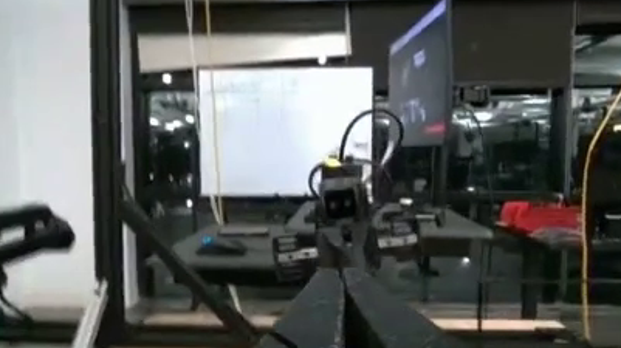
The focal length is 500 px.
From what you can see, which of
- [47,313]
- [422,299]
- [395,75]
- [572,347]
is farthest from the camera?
[422,299]

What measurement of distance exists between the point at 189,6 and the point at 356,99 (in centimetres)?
135.2

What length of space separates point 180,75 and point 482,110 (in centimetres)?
215.8

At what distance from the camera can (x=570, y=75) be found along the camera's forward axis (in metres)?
3.541

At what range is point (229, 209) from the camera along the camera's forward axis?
3.428 meters

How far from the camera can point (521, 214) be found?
8.944ft

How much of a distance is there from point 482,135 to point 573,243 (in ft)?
4.655

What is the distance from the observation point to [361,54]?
348.9 cm

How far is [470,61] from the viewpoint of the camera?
140.74 inches

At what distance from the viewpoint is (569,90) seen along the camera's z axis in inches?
139.40

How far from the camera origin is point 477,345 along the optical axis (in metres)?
0.769

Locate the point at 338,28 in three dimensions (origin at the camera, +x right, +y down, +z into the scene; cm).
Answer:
(18.6, -98.6, 348.0)

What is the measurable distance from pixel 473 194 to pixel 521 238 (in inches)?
39.34

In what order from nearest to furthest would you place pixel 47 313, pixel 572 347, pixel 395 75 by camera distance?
pixel 572 347 < pixel 47 313 < pixel 395 75

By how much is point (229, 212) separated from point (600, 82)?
107.72 inches

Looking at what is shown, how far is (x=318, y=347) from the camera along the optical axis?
0.222 ft

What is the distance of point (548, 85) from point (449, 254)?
2.905m

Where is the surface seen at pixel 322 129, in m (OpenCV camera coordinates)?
(0.080, -0.293, 3.358)

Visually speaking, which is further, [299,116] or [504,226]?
[299,116]

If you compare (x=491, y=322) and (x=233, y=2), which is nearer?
(x=491, y=322)

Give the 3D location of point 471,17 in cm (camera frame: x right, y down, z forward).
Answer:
(110.9, -107.5, 355.5)

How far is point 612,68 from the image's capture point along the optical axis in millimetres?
3578

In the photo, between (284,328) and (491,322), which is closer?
(284,328)
